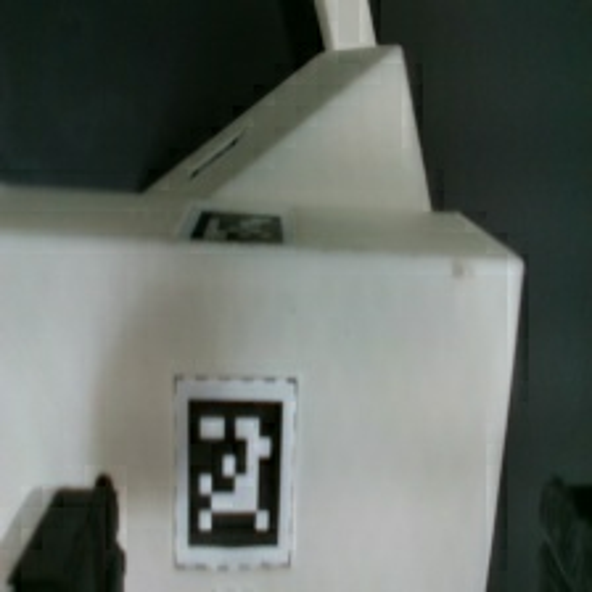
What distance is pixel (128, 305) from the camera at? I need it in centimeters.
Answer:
approximately 8 cm
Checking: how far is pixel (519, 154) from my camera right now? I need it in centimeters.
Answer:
approximately 25 cm
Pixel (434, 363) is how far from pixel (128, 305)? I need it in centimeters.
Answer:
approximately 6 cm
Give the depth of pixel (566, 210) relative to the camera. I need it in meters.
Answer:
approximately 0.26 m
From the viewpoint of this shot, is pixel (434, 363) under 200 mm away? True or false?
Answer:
true
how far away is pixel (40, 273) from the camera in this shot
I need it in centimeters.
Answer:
approximately 8 cm
